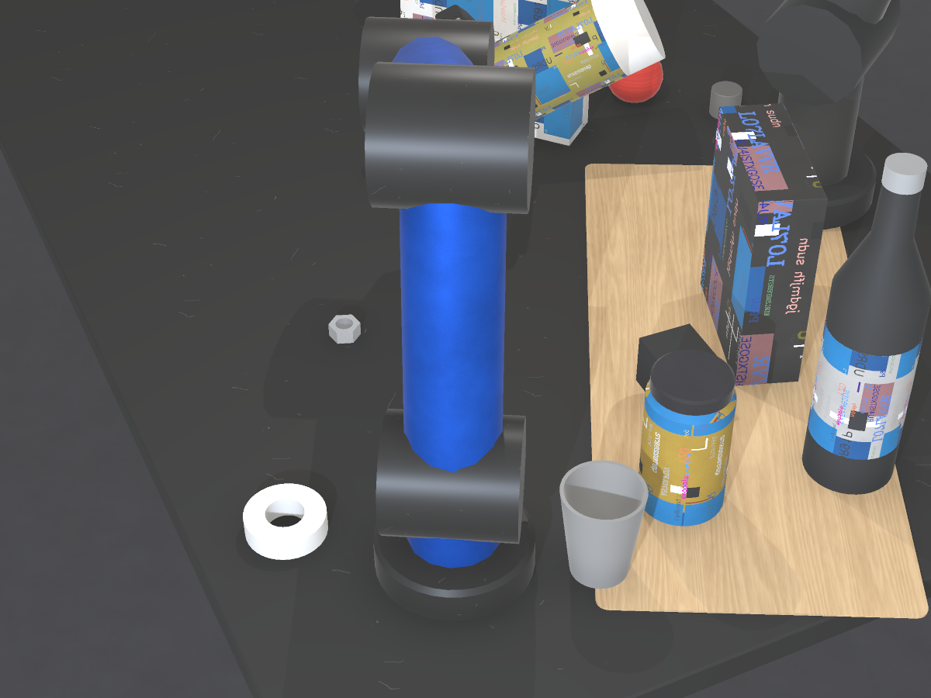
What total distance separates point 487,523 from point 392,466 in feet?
0.268

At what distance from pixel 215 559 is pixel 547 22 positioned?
2.109 feet

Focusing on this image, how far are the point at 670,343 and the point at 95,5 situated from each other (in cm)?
97.3

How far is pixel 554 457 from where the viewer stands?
4.524ft

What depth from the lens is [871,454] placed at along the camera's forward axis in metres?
1.309

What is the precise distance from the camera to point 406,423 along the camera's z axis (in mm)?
1184

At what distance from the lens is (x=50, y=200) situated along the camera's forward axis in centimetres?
168.3

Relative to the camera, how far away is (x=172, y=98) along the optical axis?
184.0 centimetres

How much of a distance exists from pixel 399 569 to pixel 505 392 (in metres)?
0.261

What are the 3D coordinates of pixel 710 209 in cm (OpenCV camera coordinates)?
(22.7, -12.9, 149.6)

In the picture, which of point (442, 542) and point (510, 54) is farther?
point (510, 54)

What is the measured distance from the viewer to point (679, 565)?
1279 mm

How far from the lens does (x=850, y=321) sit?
123.5cm

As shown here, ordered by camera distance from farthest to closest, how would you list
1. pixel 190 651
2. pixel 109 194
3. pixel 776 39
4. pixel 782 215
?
pixel 190 651 → pixel 109 194 → pixel 776 39 → pixel 782 215

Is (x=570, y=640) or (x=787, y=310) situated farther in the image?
(x=787, y=310)

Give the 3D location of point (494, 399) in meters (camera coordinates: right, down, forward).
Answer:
(0.021, 0.037, 1.161)

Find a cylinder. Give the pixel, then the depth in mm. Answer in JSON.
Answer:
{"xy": [724, 96], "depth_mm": 1772}

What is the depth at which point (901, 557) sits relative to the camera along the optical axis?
1.284m
